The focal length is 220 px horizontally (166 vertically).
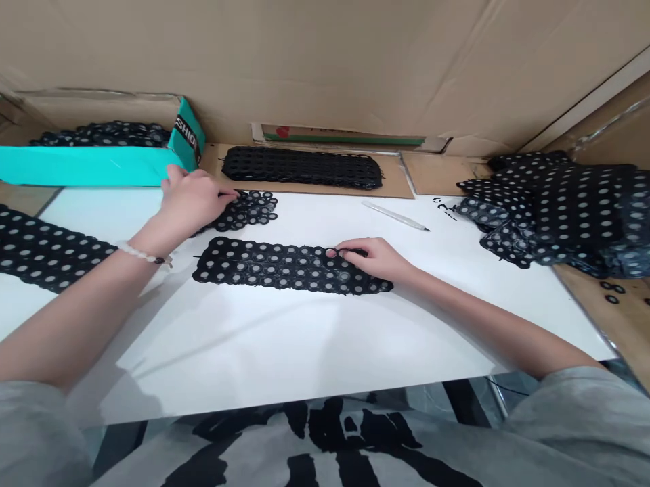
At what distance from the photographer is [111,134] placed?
36.4 centimetres

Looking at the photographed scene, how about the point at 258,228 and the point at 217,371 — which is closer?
the point at 217,371

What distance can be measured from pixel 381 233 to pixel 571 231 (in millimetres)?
315

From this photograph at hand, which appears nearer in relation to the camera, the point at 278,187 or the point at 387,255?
the point at 387,255

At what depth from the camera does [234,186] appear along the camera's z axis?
41.3 centimetres

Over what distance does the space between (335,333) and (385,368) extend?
8.1cm

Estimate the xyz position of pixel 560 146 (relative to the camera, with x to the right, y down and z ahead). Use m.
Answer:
(0.554, -0.305, 0.512)

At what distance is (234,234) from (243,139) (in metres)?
0.302

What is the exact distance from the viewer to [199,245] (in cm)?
34.2

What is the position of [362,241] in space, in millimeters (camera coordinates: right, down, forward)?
(55, -4, 320)

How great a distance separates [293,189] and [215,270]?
0.799ft

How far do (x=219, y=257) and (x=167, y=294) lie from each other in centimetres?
9.0

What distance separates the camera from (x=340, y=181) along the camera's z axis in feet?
1.405

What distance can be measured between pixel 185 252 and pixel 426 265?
1.282ft

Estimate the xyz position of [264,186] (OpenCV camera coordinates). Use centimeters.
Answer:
(-11.7, -14.7, 42.1)

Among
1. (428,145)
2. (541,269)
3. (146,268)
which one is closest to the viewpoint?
(146,268)

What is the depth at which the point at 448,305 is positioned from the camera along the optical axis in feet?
0.924

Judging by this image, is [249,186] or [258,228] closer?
[258,228]

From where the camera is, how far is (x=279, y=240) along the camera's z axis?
1.196ft

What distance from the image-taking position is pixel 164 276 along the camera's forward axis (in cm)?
31.0

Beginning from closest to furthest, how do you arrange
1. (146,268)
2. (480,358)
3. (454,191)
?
(146,268) < (480,358) < (454,191)

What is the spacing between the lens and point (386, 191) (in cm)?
46.0

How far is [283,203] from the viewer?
41.0cm
